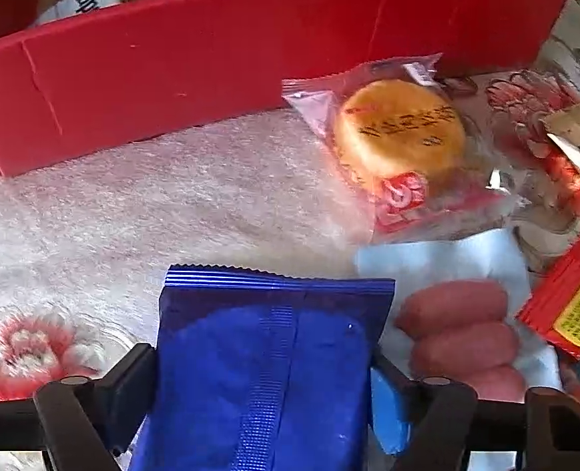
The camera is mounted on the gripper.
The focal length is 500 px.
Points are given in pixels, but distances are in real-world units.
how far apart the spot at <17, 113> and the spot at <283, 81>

It comes to 106 millimeters.

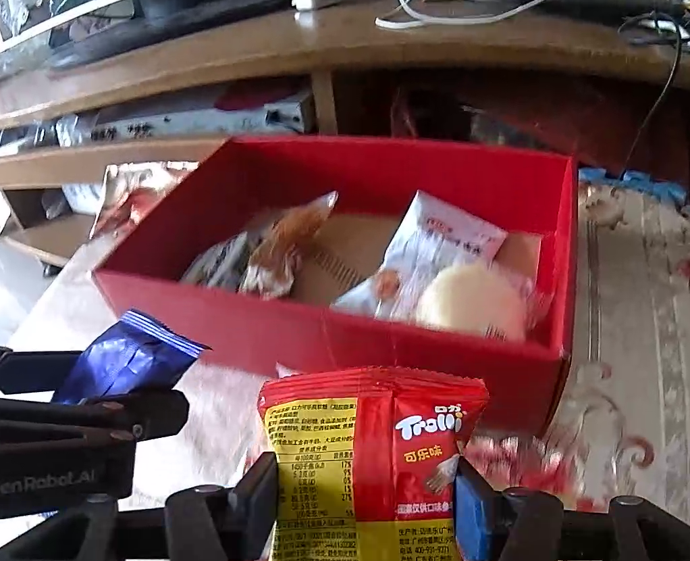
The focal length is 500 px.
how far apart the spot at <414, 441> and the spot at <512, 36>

It comes to 353 millimeters.

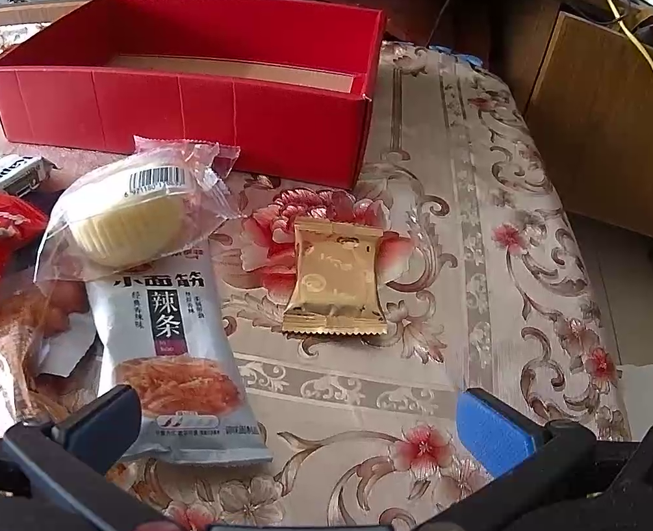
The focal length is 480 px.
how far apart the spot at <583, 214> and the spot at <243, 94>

It comes to 456 millimeters.

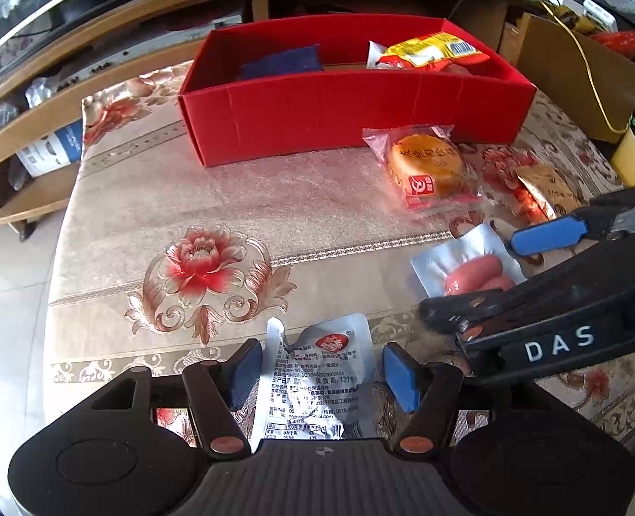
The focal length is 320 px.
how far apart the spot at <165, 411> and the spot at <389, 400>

It comes to 114 millimeters.

